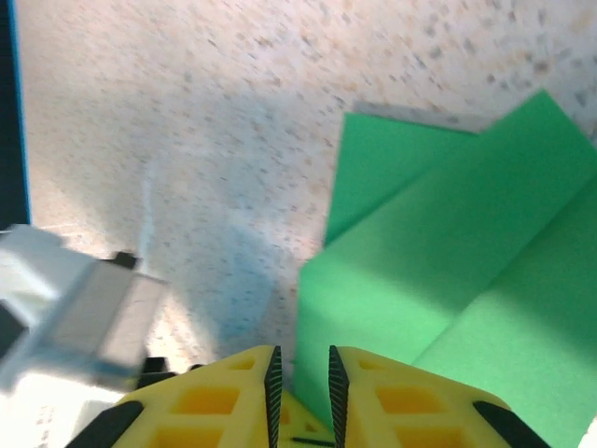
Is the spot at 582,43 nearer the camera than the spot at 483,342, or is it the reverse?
the spot at 582,43
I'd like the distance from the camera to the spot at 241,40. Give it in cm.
16.7 cm
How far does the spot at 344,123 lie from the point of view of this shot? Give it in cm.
13.4 cm
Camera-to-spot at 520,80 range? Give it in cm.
9.6 cm
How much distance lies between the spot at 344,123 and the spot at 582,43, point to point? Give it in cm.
7.0 cm
